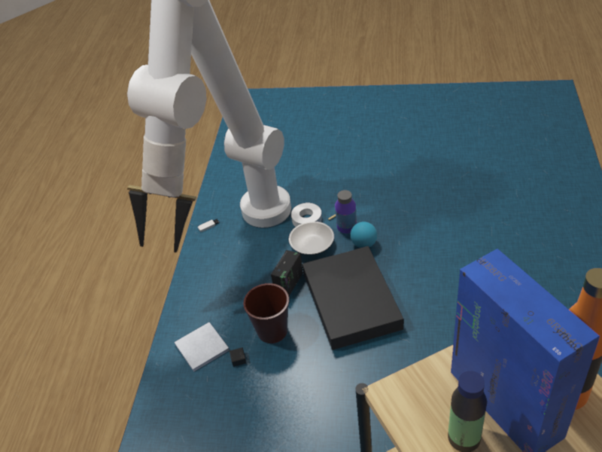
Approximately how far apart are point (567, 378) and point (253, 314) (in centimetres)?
68.0

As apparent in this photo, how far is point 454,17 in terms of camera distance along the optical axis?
3.364m

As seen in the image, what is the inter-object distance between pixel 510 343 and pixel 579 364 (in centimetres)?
7.5

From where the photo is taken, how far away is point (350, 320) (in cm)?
129.2

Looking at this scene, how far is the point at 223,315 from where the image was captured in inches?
54.16

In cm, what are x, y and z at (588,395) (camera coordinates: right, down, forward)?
(37.4, 22.1, 89.1)

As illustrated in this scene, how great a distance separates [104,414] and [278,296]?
92.6 cm

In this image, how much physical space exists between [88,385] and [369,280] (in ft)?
3.575

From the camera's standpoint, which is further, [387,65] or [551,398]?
[387,65]

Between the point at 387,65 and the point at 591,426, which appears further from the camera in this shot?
the point at 387,65

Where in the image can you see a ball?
[363,234]

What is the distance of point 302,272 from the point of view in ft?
4.698

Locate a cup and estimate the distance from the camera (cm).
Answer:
(266,306), 133.1 cm

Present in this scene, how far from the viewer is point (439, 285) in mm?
1373

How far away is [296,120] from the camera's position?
1825 millimetres

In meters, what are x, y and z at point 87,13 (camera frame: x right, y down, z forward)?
(-1.186, -1.182, 3.806)

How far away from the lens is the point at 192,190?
2629 millimetres

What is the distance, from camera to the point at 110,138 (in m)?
2.925

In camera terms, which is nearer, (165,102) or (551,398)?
(551,398)
